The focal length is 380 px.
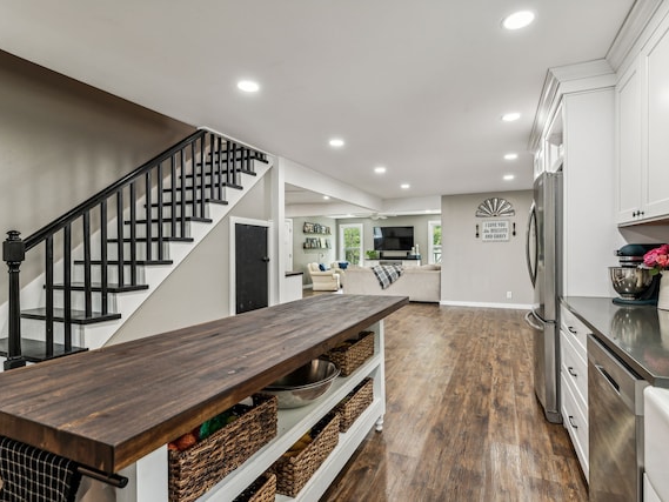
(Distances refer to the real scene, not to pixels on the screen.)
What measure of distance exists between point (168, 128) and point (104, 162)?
908mm

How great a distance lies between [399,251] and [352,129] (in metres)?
8.87

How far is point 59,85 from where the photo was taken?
3.31 meters

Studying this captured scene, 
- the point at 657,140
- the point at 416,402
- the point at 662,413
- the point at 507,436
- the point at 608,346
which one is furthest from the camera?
the point at 416,402

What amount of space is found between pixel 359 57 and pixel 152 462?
7.66 ft

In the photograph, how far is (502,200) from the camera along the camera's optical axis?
7487 millimetres

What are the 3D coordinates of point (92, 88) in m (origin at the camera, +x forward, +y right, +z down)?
(3.57, -2.23, -1.50)

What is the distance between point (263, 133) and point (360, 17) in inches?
85.7

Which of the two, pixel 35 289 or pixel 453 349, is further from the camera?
pixel 453 349

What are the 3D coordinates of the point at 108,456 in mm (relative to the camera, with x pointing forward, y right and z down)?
(659, -385, 352)

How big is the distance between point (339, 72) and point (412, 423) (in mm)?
2466

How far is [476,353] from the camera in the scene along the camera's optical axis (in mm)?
4253

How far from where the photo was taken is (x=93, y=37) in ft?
7.30

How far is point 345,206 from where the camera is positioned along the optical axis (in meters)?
9.08

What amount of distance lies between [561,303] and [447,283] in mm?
5588

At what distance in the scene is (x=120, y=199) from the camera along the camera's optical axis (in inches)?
117

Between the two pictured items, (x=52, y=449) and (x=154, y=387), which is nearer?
(x=52, y=449)

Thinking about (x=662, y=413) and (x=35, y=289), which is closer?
(x=662, y=413)

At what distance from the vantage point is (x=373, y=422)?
7.78ft

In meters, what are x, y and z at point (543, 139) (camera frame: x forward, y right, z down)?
(3.41, 1.95, -1.04)

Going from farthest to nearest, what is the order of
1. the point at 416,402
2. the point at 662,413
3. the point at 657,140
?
the point at 416,402
the point at 657,140
the point at 662,413

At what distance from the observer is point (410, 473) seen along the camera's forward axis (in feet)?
6.55

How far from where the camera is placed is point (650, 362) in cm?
107
